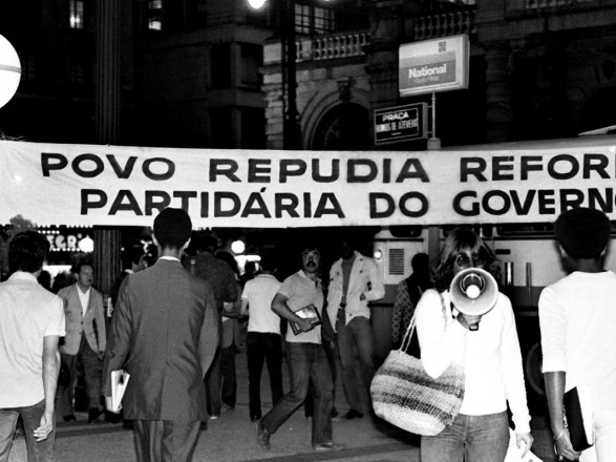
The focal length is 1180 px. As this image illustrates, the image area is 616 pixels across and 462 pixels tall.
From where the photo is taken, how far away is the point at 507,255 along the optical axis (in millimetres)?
15019

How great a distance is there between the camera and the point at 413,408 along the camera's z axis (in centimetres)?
575

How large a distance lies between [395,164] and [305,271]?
4.82 feet

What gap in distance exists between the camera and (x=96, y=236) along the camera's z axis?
12.9 meters

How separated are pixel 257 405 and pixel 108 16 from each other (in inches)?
176

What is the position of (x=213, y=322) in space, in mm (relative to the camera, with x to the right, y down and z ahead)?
(-549, 534, 6902)

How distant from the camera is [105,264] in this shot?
13035 mm

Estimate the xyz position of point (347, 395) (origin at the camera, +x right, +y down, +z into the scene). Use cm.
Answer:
(45, 186, 1343)

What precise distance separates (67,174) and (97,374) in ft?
12.8

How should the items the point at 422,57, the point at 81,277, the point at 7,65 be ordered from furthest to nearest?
the point at 422,57, the point at 81,277, the point at 7,65

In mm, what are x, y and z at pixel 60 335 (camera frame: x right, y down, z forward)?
(-1474, 622, 7083)

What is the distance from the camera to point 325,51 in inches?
1460

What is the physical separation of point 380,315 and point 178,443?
10.5 meters

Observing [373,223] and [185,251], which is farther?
[185,251]

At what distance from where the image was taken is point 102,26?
12.5 meters

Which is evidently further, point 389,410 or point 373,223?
point 373,223

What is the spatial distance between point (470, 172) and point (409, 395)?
577 cm

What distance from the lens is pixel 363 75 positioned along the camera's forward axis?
35663mm

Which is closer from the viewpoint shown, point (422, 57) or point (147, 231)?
point (422, 57)

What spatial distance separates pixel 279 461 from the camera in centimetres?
1050

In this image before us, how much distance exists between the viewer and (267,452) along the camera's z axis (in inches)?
435

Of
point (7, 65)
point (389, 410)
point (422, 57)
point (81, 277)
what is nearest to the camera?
point (389, 410)

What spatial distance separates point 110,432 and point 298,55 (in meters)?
27.2
